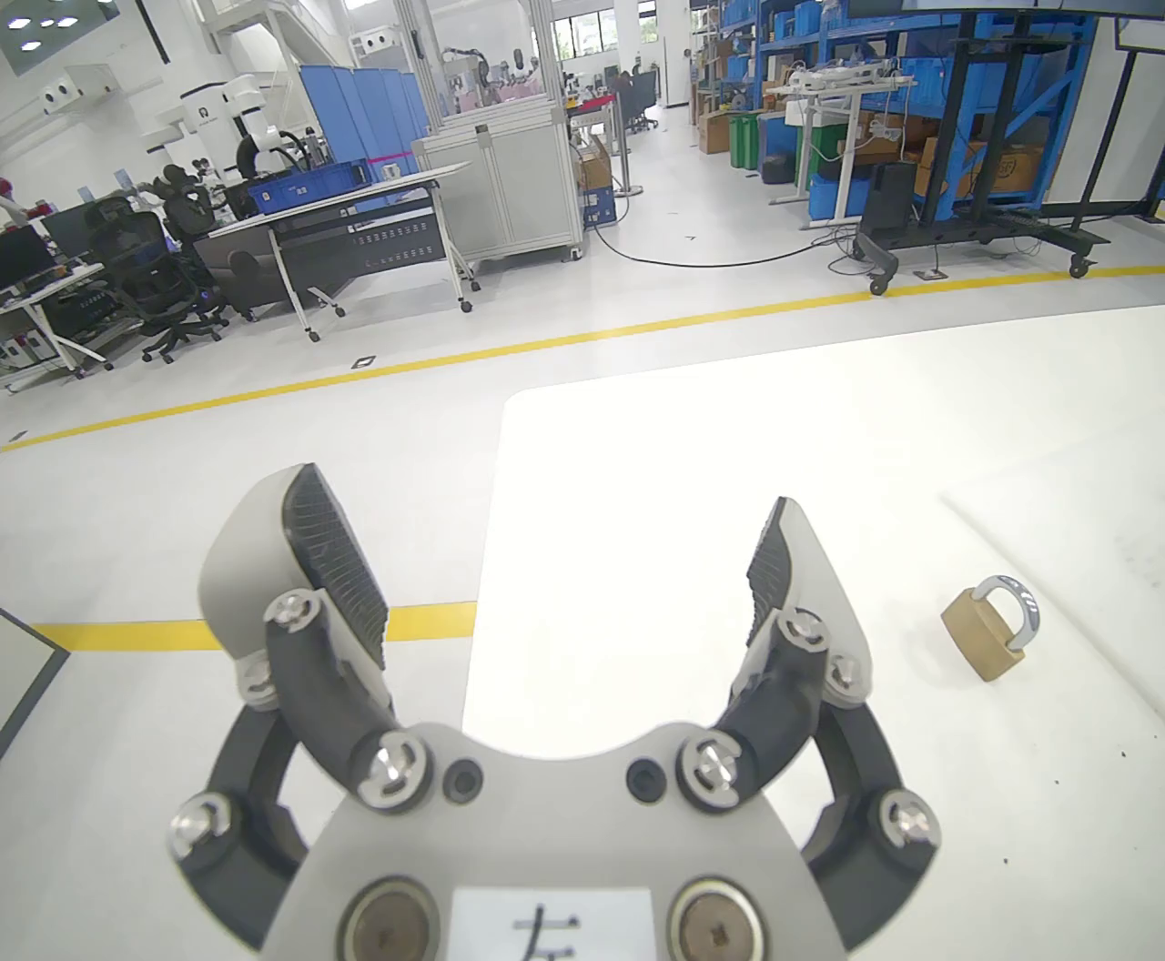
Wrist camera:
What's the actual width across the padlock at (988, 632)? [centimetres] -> Approximately 5.1 cm.
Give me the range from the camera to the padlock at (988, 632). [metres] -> Approximately 0.234 m.
